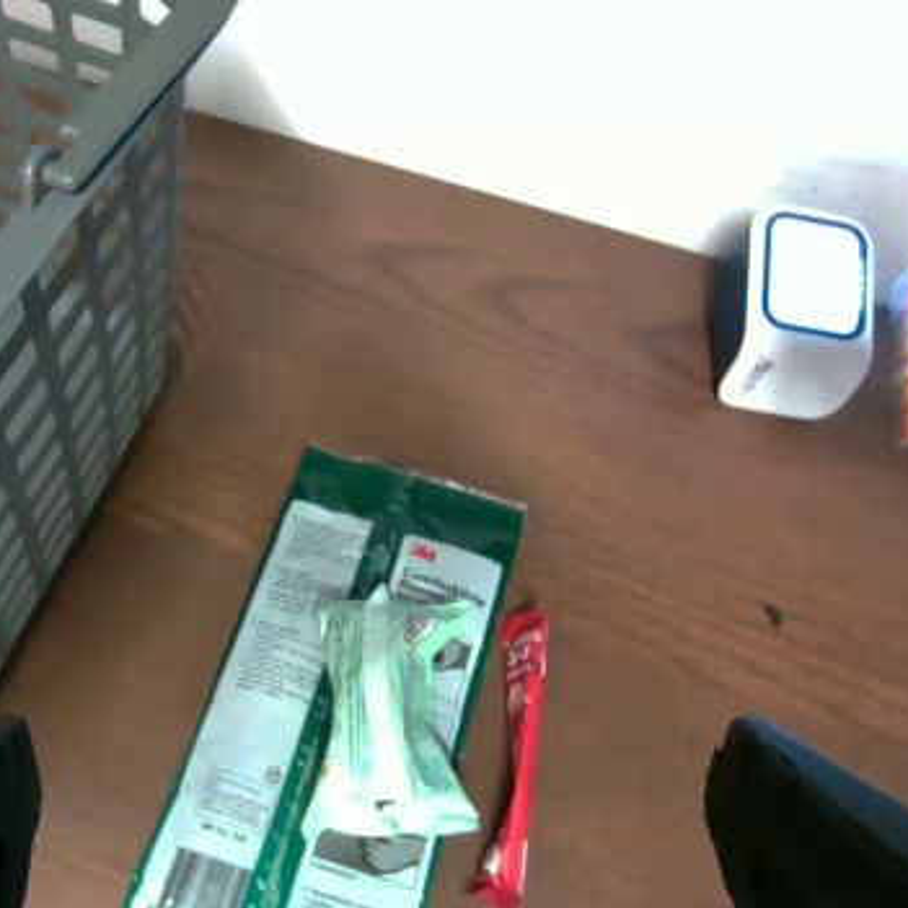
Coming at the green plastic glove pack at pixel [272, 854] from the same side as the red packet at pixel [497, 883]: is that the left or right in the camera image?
Right
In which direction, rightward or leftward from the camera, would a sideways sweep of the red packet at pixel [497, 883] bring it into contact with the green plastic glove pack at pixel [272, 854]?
Leftward
